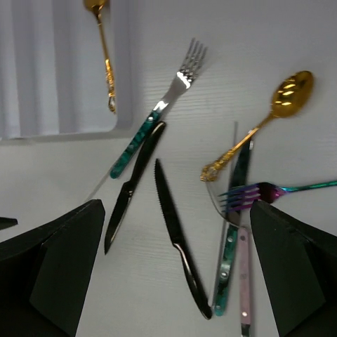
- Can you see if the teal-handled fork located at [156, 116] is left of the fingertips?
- Yes
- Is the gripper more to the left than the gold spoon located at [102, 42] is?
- No
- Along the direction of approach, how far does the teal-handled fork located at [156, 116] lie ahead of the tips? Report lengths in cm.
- 20.0 cm
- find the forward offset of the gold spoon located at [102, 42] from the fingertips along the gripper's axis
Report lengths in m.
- 0.294 m
